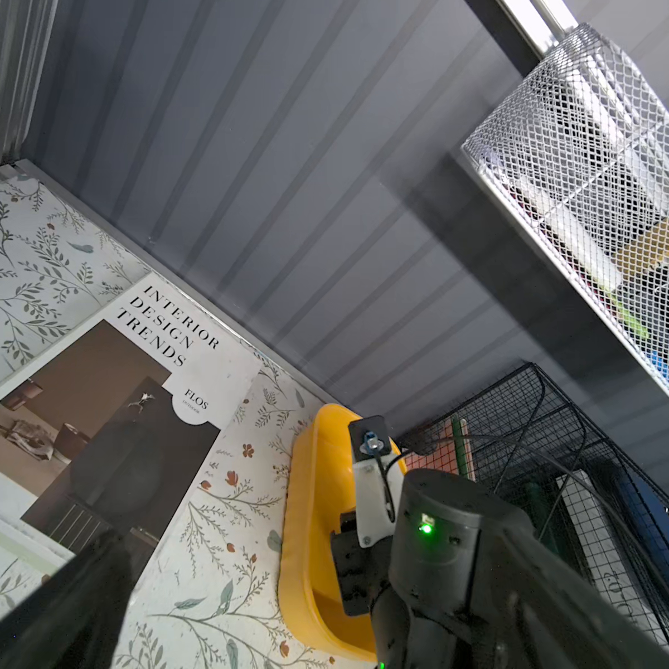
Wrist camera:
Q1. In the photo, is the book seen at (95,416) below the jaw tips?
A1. No

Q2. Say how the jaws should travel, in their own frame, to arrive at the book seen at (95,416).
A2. Left: 175 mm, down: 111 mm, forward: 188 mm

